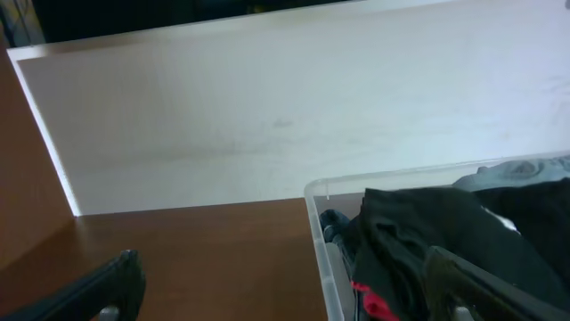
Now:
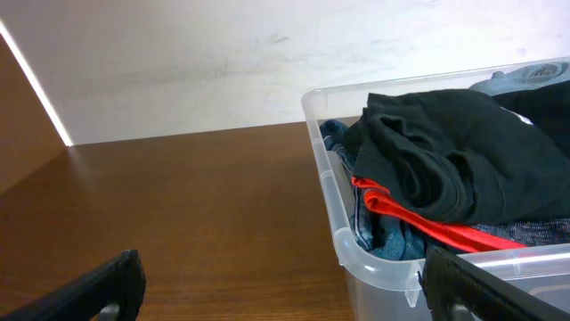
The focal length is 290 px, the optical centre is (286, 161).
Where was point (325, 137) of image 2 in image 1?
[326, 228]
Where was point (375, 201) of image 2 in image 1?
[374, 306]
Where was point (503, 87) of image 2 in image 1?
[488, 182]
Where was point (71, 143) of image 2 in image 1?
[79, 213]
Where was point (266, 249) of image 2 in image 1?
out of view
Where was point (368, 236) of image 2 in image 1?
out of view
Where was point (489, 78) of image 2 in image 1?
[475, 172]
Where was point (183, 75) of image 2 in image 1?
[193, 153]
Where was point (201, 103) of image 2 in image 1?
[209, 179]
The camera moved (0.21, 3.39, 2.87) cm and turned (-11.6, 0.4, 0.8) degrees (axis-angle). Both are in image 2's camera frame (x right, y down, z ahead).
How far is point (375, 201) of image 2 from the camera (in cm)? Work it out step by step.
Same point in image 1: (374, 306)
Lens distortion: small
With the camera's turn undone = (374, 306) rotated by (11.6, -0.4, -0.8) degrees = (367, 237)
Parallax in y = 237 − 201 = 36 px
Pixels from centre = 237 − 161 = 76 px
Depth = (focal length × move down − pixels from centre × move ahead) ÷ parallax = (290 × 3.39 − 76 × 2.87) ÷ 36 = (983.1 − 218.12) ÷ 36 = 764.98 ÷ 36 = 21.2 cm
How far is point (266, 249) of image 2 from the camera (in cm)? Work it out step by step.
Same point in image 1: out of view, so can't triangulate
Estimated depth ≈ 32.6 cm
